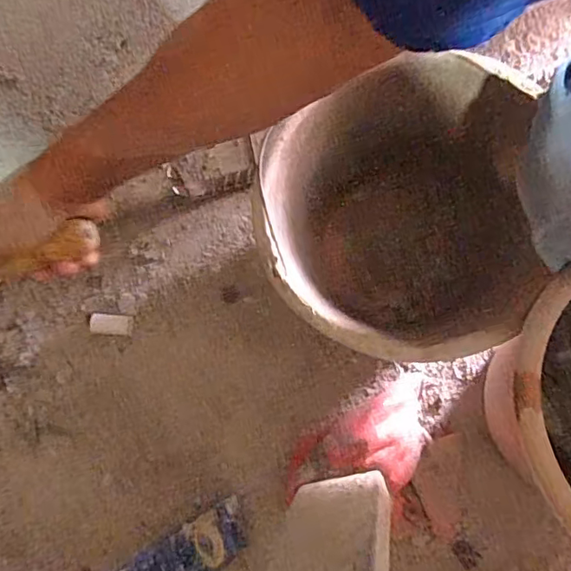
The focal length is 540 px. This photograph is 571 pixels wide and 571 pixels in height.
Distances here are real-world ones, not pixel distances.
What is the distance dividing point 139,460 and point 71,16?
411mm

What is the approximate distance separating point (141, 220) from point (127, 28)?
0.687 ft

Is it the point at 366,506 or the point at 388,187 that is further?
the point at 388,187

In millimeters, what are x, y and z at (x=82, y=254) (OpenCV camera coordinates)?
(-165, -25, 433)

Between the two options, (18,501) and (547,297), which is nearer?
(547,297)

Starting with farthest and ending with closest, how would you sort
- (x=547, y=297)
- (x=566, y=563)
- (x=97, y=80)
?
(x=566, y=563), (x=97, y=80), (x=547, y=297)

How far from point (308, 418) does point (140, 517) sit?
7.64 inches

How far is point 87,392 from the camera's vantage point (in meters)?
0.56

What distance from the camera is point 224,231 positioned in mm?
587

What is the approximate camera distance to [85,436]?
21.81 inches

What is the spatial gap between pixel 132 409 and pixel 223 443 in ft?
0.34

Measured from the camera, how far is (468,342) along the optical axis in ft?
1.29

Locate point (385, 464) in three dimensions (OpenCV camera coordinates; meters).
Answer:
(0.092, 0.166, 0.499)

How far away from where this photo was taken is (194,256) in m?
0.58

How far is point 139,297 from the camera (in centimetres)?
57.3

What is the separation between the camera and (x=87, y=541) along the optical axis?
530 millimetres

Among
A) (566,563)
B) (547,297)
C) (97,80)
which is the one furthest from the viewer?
(566,563)

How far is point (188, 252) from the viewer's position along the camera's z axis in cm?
58.1

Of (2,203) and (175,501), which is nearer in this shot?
(2,203)

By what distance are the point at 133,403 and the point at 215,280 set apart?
155mm

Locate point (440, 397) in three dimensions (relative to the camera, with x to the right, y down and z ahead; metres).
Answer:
(0.160, 0.115, 0.557)

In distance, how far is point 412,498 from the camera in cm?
52.0

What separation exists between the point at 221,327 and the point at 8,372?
0.23 m
